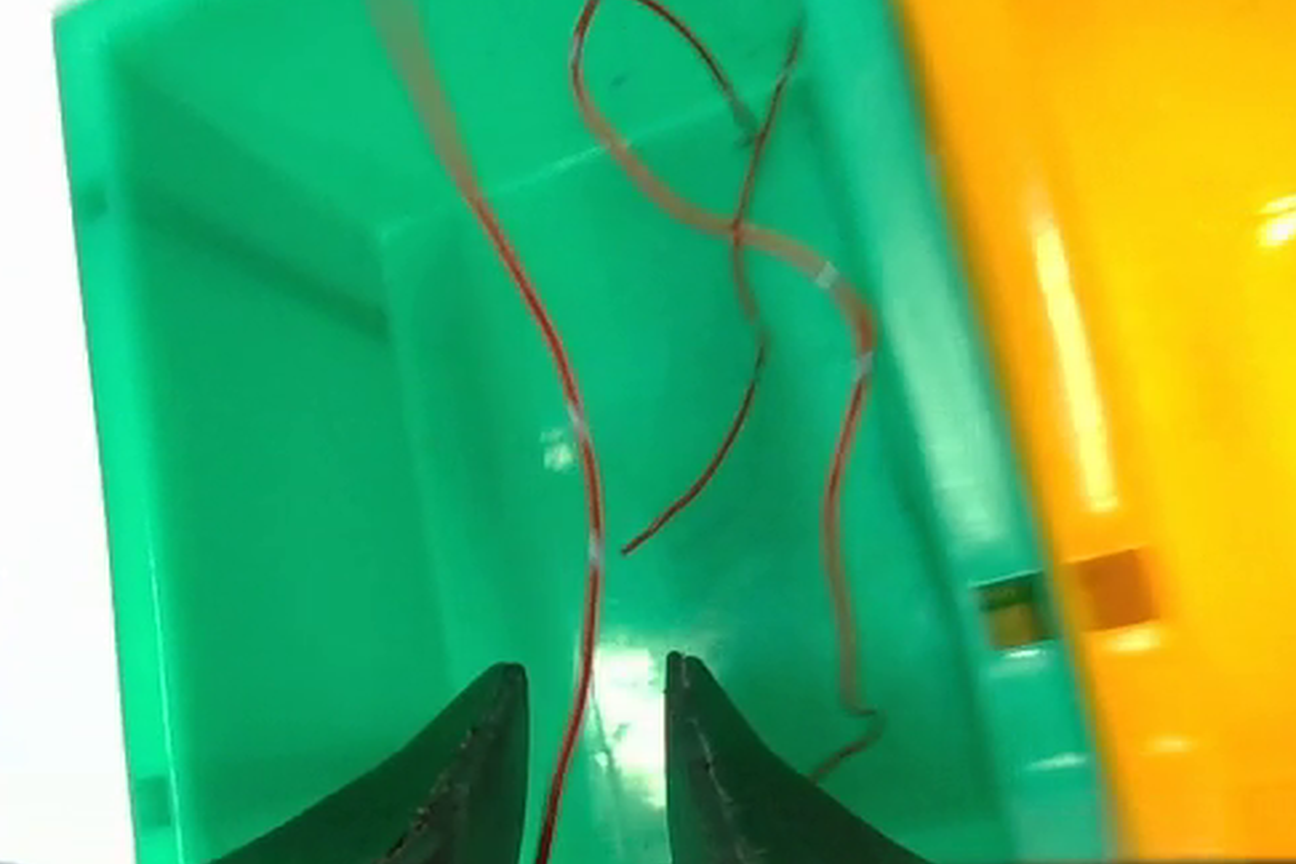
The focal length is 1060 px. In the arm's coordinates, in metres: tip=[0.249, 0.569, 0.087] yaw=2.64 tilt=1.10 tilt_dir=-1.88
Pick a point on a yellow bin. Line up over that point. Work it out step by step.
Yellow bin: at (1204, 105)
Going straight down, the gripper lands at: (693, 695)
Error right in the picture: about 0.091 m
Error up in the picture: about 0.090 m
Picture right, in the arm's axes = (cos(yaw), sin(yaw)) = (cos(2.64), sin(2.64)) = (-0.877, 0.481)
Picture up, in the arm's axes = (-sin(yaw), cos(yaw)) = (-0.481, -0.877)
Move = error right * picture right + error up * picture up = 0.091 * (-0.877, 0.481) + 0.090 * (-0.481, -0.877) = (-0.123, -0.035) m
Goal = tip + move = (0.249, 0.569) + (-0.123, -0.035) = (0.126, 0.534) m
Distance to move = sqrt((-0.123)^2 + (-0.035)^2) = 0.128 m
Lined up already (within 0.02 m)? 0.128 >= 0.02, so no
